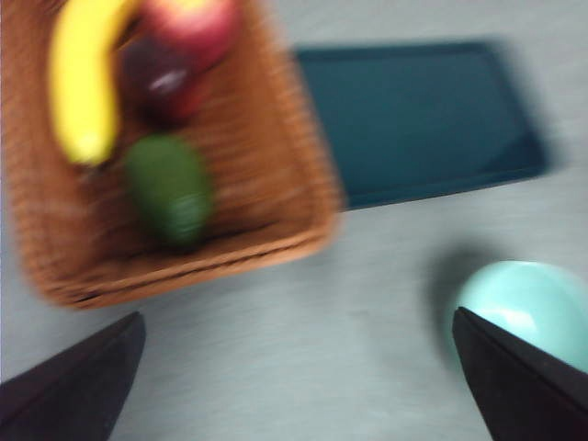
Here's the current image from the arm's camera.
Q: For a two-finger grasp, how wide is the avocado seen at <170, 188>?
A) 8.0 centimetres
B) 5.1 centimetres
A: B
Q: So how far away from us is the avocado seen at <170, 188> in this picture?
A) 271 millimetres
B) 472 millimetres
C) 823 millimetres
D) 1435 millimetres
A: A
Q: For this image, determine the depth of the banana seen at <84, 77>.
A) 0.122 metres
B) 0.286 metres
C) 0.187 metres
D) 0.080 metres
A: B
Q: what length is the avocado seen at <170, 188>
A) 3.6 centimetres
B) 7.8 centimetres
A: B
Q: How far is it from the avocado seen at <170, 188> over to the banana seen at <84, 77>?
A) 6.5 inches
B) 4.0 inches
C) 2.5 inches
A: B
